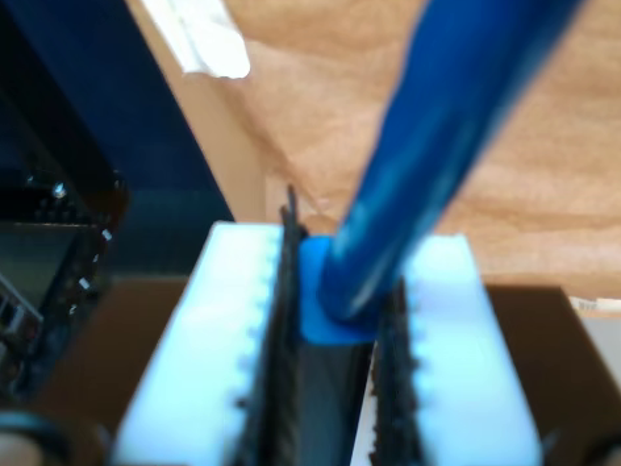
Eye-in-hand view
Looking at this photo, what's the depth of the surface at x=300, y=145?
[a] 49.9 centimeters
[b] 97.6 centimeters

[a] 49.9 centimeters

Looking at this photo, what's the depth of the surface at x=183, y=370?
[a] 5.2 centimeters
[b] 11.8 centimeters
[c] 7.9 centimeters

[c] 7.9 centimeters

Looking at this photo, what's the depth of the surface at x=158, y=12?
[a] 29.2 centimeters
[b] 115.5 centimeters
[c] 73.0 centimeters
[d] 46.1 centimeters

[d] 46.1 centimeters

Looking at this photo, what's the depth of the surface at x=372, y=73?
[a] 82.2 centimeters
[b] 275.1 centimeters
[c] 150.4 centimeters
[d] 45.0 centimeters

[d] 45.0 centimeters

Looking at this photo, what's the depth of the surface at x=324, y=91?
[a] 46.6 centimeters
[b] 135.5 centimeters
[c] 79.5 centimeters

[a] 46.6 centimeters

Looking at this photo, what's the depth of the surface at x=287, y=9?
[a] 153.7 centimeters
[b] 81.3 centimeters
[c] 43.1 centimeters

[c] 43.1 centimeters

